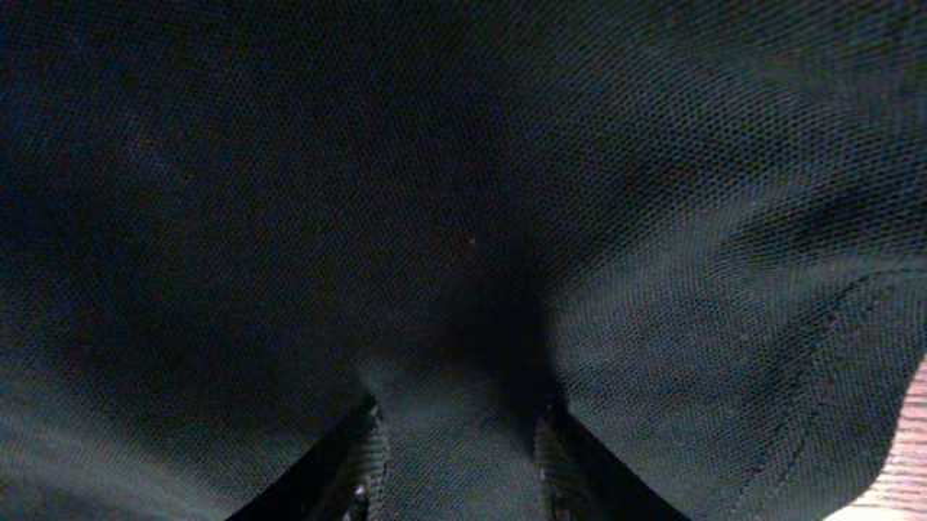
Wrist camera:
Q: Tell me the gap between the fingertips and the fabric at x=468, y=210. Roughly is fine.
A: Approximately 2 inches.
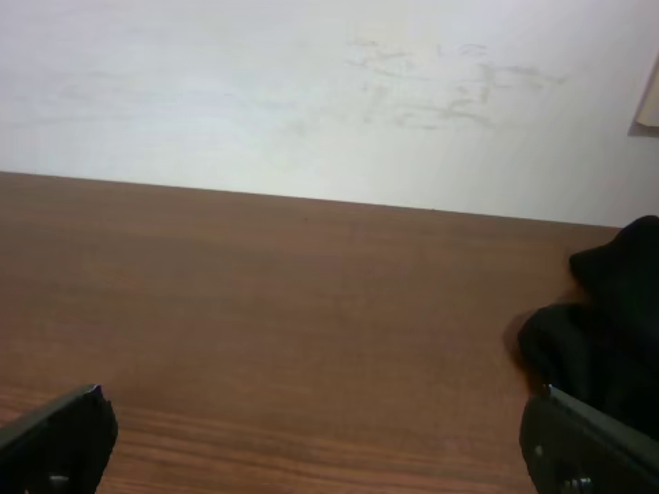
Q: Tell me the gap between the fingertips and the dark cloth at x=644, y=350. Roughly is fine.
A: Approximately 12 inches.
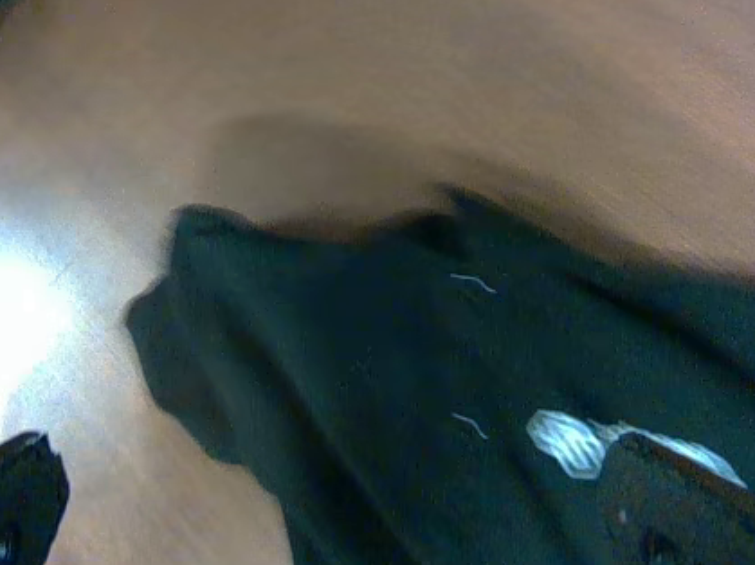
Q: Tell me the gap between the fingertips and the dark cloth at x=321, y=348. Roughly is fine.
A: Approximately 8 inches.
